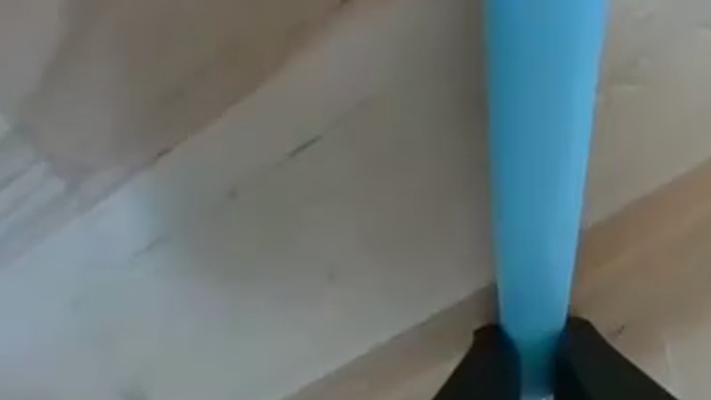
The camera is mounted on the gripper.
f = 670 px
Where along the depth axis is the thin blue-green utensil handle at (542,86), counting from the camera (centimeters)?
8 cm.
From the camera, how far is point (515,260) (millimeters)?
93 mm.
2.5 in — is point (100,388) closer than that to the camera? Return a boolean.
False
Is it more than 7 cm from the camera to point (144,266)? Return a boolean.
True
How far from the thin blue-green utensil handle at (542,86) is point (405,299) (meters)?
Best guess: 0.04 m.
